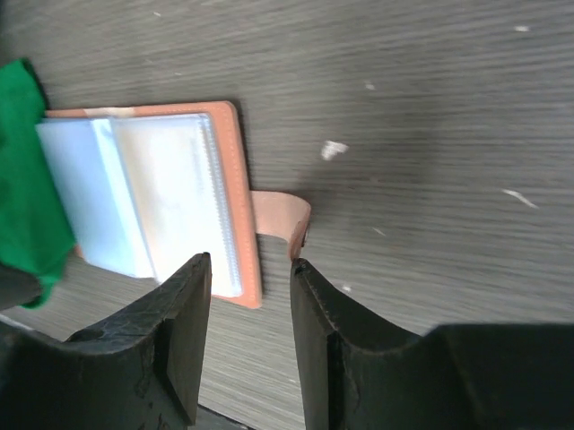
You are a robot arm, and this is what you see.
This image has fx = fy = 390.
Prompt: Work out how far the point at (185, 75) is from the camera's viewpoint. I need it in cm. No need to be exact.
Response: 17 centimetres

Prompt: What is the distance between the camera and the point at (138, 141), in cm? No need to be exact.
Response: 19 centimetres

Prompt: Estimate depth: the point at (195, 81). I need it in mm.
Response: 170 millimetres

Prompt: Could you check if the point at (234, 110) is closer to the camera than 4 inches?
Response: nope

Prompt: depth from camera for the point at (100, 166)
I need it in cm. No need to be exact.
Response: 21 centimetres

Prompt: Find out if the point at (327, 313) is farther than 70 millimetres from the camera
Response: yep

